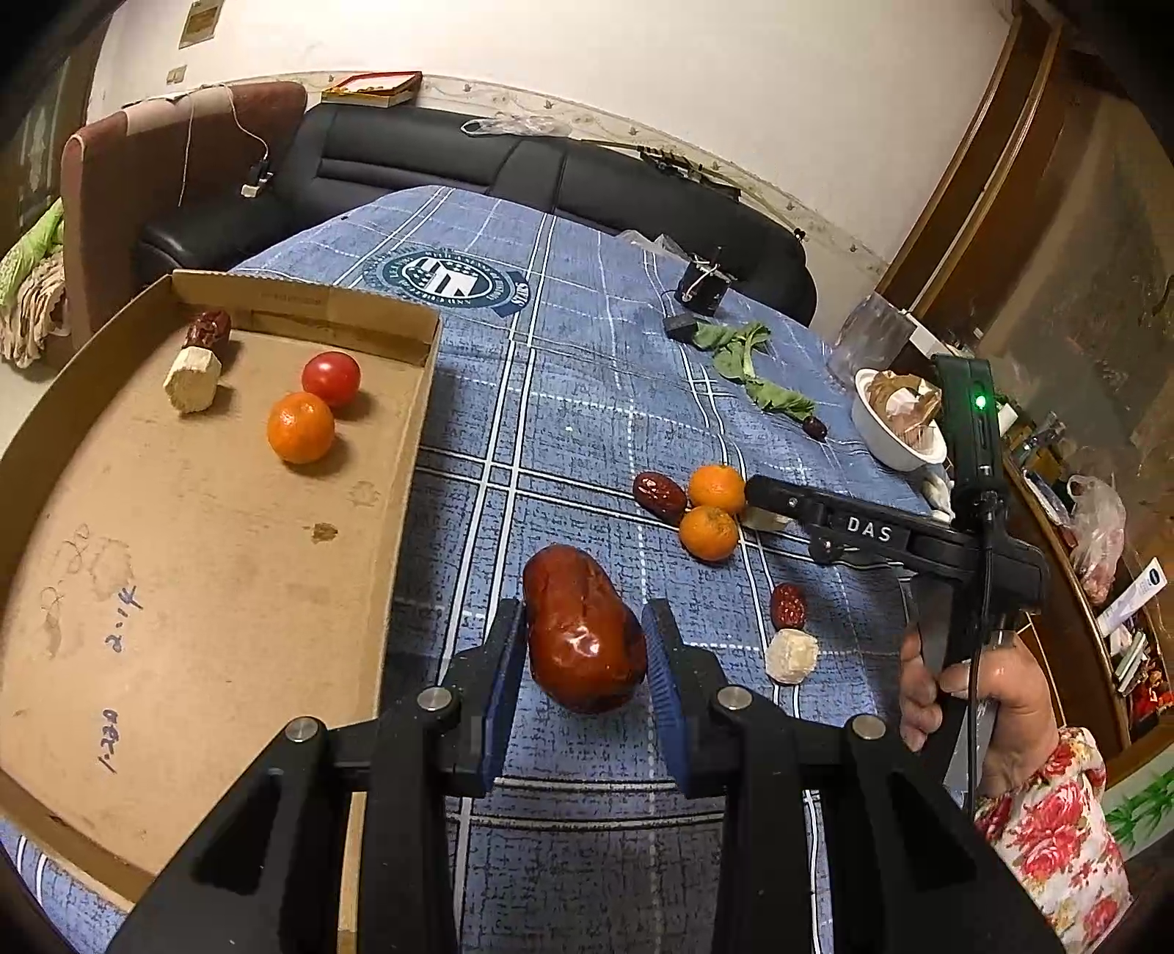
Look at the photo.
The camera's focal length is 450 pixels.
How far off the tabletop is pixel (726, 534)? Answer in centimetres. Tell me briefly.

It's 1.9 cm up.

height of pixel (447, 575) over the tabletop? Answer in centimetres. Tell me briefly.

Its height is 0.0 cm.

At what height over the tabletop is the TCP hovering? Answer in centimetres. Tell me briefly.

I'd estimate 5.4 cm.

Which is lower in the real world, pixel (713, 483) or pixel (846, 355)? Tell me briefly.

It's pixel (713, 483).

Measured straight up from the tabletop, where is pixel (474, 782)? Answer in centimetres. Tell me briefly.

Its height is 8.5 cm.

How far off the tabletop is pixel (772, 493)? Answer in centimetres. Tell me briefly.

It's 3.8 cm up.

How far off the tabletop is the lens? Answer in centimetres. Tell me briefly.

It's 16.7 cm up.

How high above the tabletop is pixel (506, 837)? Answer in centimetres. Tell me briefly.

Its height is 0.0 cm.

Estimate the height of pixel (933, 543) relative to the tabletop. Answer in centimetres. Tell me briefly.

Its height is 10.2 cm.

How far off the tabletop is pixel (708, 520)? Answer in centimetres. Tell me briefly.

Its height is 2.0 cm.

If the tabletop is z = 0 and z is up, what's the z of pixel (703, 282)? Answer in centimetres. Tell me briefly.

It's 4.0 cm up.

